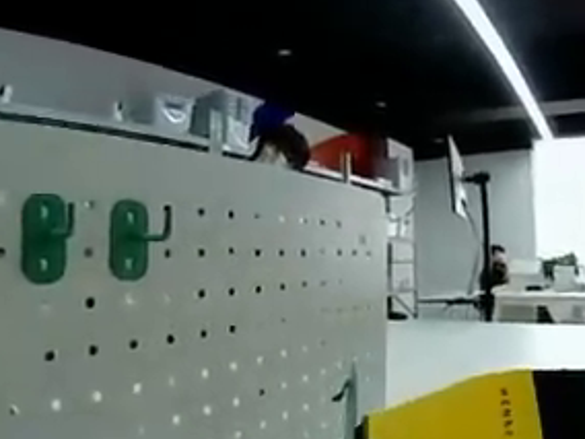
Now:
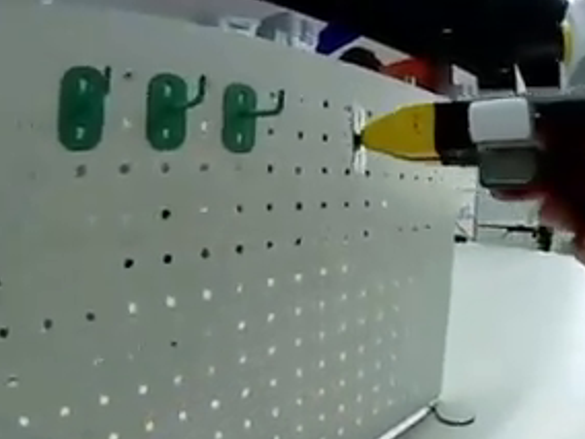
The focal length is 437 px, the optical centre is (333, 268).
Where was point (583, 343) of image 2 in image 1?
hidden
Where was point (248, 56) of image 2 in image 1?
[137, 166]
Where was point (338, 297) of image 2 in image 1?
[257, 425]
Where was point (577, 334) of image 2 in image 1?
hidden
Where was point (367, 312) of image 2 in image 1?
[292, 435]
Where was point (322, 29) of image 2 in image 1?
[257, 107]
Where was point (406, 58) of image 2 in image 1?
[341, 134]
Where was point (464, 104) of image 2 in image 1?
moved
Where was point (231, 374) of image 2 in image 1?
out of view
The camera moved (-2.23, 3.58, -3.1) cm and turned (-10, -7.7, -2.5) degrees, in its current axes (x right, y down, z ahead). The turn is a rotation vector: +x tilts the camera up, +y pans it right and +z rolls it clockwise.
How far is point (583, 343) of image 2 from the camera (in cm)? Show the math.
In image 1: hidden, so can't triangulate
Depth ~ 72.6 cm
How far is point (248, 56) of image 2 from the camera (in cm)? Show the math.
In image 1: (137, 166)
Lens distortion: too large to triangulate
Depth ~ 25.7 cm
